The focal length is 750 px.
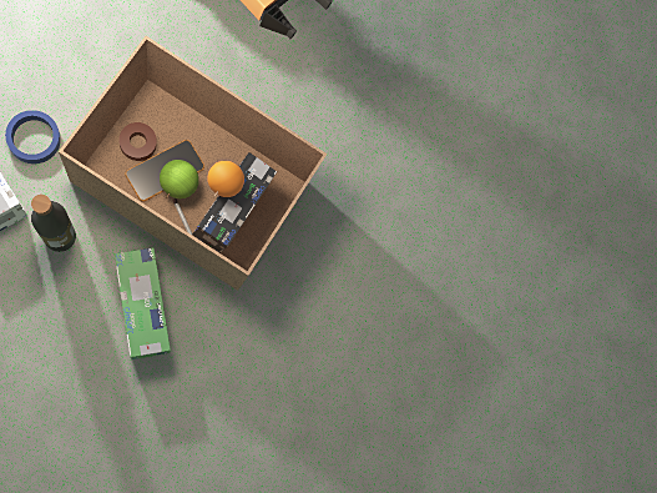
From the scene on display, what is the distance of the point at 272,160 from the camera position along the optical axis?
4.863ft

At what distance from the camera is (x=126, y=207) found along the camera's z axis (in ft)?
4.33

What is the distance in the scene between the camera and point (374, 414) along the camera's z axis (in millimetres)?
1428

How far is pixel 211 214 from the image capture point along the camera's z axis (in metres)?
1.32

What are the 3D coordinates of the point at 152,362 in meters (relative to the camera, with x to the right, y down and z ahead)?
(-0.322, 0.213, 1.356)

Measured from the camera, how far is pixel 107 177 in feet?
4.61

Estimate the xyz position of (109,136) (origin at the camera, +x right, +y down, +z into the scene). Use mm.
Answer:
(-422, -212, 1422)

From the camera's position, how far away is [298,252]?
4.792ft

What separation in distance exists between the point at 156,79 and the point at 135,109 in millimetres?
71

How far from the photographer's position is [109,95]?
4.235 feet

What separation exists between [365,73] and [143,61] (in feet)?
1.52

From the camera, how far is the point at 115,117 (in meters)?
1.41

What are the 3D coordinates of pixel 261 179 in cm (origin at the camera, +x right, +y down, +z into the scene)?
(-12.2, -12.2, 136.1)

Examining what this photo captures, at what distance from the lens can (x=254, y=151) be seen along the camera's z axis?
1480 mm

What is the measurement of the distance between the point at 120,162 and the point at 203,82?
23.3 cm
